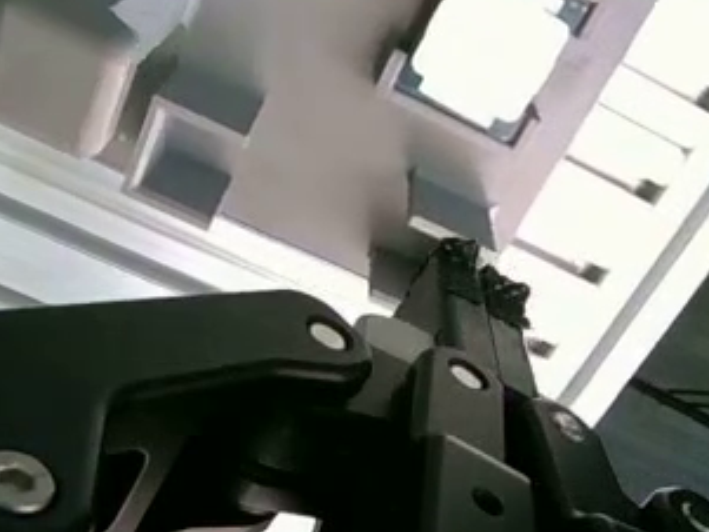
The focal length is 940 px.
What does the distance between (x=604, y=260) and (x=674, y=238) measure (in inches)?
1.16

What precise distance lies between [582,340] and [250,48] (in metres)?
0.179

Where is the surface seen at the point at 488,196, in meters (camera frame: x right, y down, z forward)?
(0.051, -0.026, 0.362)

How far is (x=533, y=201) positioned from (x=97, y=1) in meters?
0.194

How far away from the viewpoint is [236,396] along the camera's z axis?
10.1 centimetres

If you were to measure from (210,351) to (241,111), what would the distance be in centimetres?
24.0

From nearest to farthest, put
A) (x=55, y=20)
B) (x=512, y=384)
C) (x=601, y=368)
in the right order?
(x=512, y=384), (x=55, y=20), (x=601, y=368)

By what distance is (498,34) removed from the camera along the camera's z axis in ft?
1.049

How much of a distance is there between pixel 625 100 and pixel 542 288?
0.268 ft

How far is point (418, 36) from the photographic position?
0.329 m

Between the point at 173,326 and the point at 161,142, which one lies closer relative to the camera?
the point at 173,326

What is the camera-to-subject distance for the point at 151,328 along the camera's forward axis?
100mm

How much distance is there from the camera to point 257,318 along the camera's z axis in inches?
4.37

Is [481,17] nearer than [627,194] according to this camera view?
Yes

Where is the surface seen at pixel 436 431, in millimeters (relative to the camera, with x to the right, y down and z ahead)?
(9, 19, 104)

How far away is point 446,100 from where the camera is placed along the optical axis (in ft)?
1.087

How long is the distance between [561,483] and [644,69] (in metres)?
0.267

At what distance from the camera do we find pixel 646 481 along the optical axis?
1.464 meters

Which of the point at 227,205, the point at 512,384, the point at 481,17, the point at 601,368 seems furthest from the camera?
the point at 601,368

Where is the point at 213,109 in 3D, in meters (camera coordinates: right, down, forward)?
(-0.047, -0.052, 0.323)

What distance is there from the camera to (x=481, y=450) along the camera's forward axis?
105 millimetres

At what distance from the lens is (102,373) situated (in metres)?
0.090

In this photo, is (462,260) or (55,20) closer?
(462,260)
